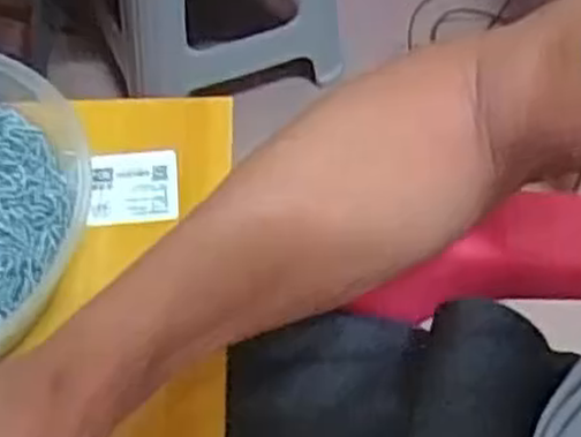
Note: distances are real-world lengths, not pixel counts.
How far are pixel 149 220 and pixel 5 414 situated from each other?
194mm

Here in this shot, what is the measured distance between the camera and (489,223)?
1.424 ft

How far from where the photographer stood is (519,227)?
0.437 metres

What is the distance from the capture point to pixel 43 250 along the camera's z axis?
0.417 m

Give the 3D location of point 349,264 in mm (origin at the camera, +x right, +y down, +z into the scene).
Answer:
(25, 20, 370)

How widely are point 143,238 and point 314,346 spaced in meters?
0.107

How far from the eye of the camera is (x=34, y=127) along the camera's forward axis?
463 millimetres

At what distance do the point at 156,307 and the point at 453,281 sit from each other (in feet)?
0.655

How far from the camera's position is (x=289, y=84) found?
1.235m

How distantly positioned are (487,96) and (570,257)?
112mm

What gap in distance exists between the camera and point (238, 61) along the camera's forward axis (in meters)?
1.184

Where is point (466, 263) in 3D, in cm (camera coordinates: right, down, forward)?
(8.7, 2.3, 44.6)

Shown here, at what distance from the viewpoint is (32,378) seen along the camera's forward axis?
27.6cm

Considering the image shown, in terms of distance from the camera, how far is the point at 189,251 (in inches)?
12.70

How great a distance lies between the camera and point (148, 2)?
3.570 ft

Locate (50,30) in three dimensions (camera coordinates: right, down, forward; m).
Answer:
(-0.375, -0.291, 1.351)

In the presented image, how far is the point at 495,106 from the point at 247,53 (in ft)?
2.717
